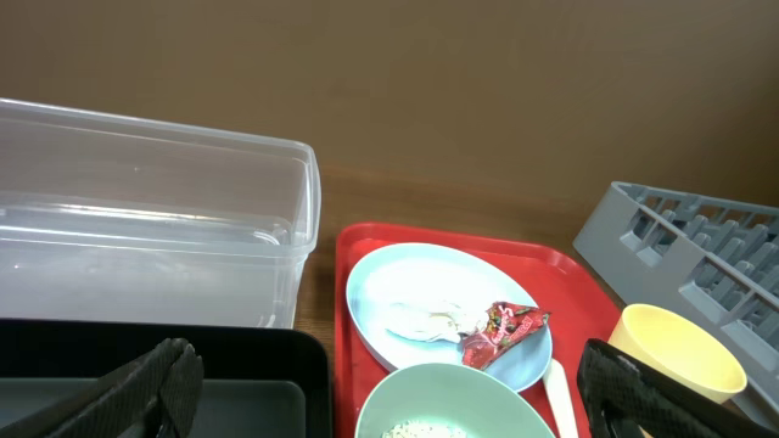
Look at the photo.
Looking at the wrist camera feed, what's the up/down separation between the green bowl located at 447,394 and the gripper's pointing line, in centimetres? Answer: 15.9 down
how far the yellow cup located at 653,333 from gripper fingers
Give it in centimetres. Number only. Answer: 29.3
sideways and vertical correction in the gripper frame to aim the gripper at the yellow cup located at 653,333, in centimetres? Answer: 20.2 right and 13.8 down
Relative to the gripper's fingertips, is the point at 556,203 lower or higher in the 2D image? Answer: higher
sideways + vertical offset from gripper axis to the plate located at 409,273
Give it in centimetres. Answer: 2.0 right and 15.5 down
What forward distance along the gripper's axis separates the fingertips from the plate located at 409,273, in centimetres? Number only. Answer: 27.0
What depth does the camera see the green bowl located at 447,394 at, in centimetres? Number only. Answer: 27.6
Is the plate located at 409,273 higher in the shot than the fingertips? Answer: yes
